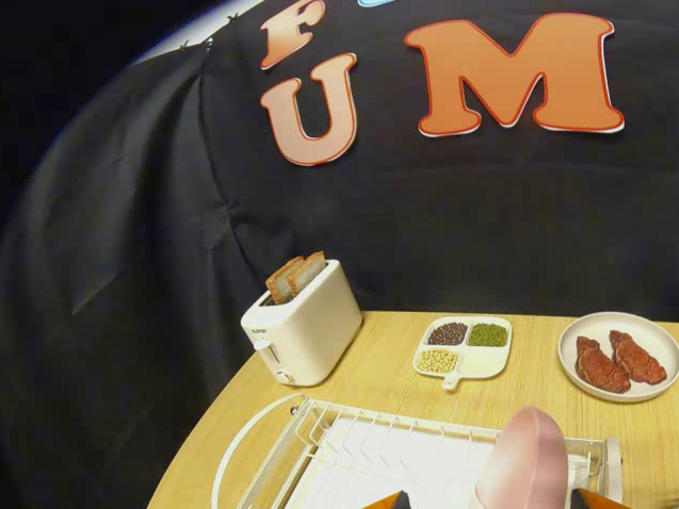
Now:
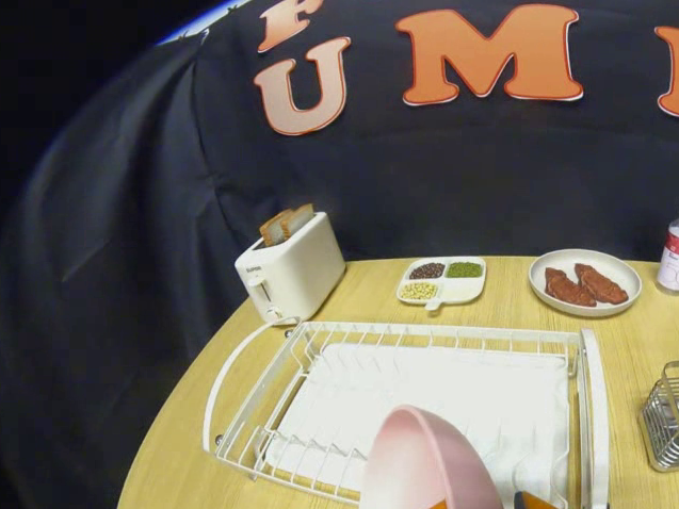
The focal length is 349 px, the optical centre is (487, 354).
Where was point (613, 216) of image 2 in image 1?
[655, 269]
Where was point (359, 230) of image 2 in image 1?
[379, 274]
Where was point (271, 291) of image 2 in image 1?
[279, 354]
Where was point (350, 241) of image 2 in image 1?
[369, 285]
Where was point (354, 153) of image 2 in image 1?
[370, 191]
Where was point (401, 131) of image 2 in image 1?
[419, 166]
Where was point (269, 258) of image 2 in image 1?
[275, 319]
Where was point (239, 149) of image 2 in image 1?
[250, 179]
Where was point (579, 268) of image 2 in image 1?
[614, 338]
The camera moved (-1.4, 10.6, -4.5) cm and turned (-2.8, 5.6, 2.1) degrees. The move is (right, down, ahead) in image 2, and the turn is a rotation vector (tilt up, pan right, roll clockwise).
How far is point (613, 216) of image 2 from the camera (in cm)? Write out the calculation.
Same point in image 1: (655, 269)
Lens distortion: too large to triangulate
Depth by eye ≈ 62.6 cm
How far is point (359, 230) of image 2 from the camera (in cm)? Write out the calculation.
Same point in image 1: (379, 274)
Lens distortion: too large to triangulate
Depth by eye ≈ 74.4 cm
